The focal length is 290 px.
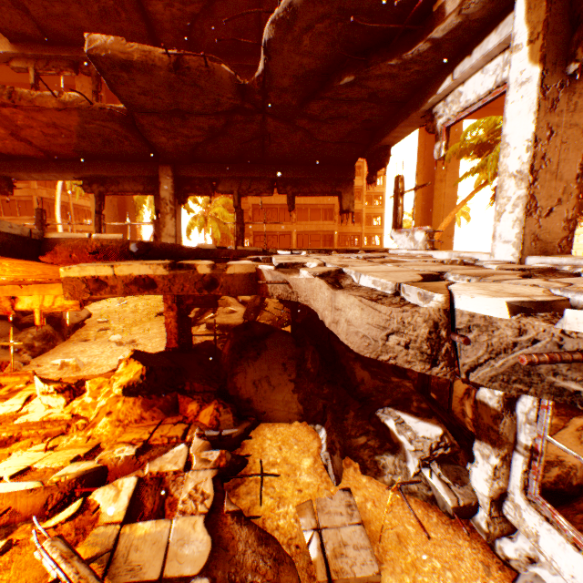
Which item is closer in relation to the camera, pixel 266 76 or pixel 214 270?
pixel 214 270

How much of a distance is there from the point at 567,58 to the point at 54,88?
31.4m

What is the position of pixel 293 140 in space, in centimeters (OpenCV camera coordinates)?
(5, -342, 661)

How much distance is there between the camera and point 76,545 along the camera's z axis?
325 centimetres

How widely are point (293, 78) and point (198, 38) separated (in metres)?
4.42

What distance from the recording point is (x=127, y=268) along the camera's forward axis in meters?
3.07

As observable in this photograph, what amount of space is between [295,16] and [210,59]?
531 centimetres

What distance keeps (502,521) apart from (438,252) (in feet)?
11.5

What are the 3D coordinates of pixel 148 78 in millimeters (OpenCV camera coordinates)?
(-2228, -3304, 4527)

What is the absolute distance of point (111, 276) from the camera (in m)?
3.07

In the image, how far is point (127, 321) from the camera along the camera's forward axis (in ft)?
44.1

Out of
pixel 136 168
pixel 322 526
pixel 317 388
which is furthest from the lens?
pixel 136 168

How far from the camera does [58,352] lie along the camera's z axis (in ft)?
30.9

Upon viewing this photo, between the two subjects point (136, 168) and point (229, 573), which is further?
point (136, 168)

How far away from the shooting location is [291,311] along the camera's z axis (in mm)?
8008

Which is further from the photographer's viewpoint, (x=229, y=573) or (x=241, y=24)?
(x=241, y=24)

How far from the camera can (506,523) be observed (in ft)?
11.6

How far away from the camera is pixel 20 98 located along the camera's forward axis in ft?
16.9

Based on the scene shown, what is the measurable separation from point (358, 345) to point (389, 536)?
3362 millimetres

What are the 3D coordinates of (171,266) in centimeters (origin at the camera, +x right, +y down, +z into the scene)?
(-131, -27, 318)

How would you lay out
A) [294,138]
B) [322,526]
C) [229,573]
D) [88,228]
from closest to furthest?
[229,573] → [322,526] → [294,138] → [88,228]

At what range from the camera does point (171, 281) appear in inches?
123

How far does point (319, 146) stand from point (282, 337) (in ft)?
14.9
